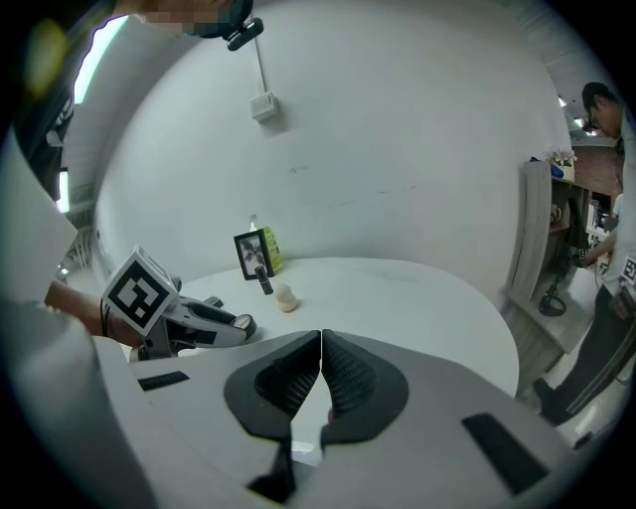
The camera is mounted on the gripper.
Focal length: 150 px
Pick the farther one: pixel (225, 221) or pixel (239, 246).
pixel (225, 221)
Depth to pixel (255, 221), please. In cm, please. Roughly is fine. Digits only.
48
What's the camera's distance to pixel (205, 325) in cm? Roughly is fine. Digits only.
16
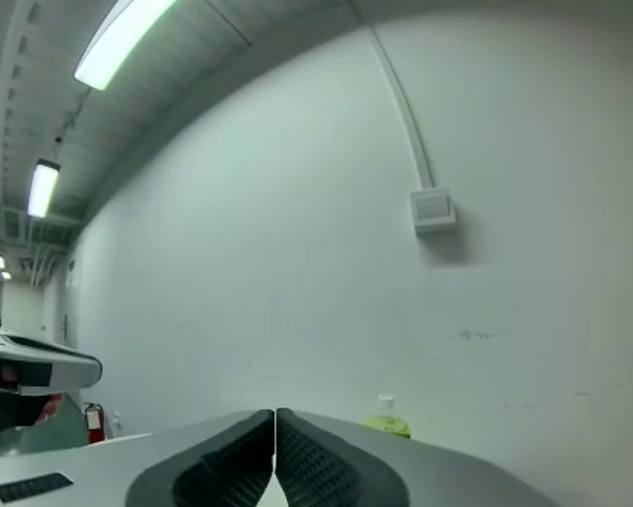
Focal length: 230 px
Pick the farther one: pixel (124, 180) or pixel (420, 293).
pixel (124, 180)
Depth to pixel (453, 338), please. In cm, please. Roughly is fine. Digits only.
45
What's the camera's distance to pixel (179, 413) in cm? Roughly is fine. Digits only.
71
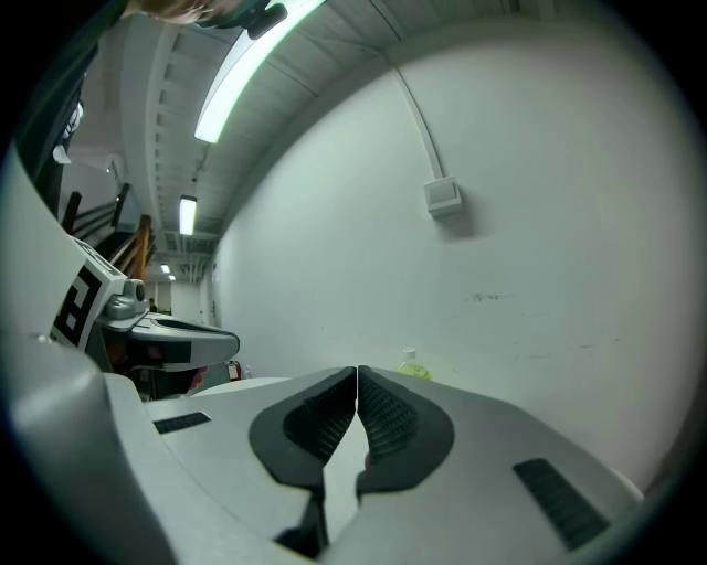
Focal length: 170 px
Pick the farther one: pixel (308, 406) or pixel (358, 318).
pixel (358, 318)
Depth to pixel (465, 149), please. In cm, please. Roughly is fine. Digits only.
35
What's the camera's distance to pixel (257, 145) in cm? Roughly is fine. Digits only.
126
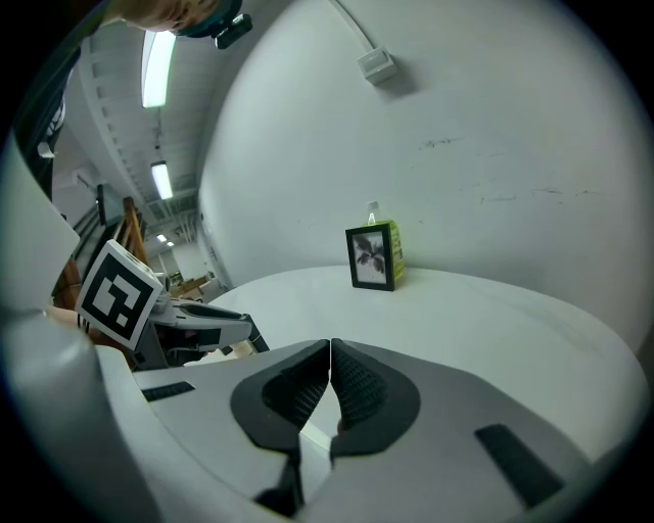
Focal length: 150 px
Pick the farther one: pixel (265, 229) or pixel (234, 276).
pixel (234, 276)
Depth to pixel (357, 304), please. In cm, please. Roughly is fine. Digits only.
33
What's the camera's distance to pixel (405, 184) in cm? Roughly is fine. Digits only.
36
